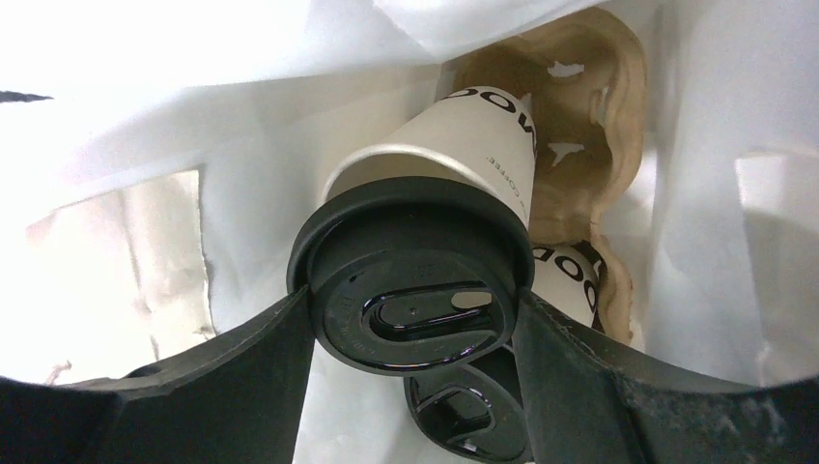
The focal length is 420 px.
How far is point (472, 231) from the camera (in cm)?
12.3
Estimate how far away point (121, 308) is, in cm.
29.1
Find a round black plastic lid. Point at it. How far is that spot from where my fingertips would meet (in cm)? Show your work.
Where the fingertips would meet: pixel (411, 288), depth ≈ 14.9 cm
Round black plastic lid: pixel (410, 260), depth ≈ 11.6 cm
Ahead = object depth − fingertip depth = 11.6 − 14.9 = -3.3 cm
Right of the fingertips ≈ 0.0 cm
Down from the fingertips ≈ -1.2 cm
Total distance = √(ahead² + right² + down²) = √((-3.3)² + 0.0² + (-1.2)²) = 3.5 cm
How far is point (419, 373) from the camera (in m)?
0.143
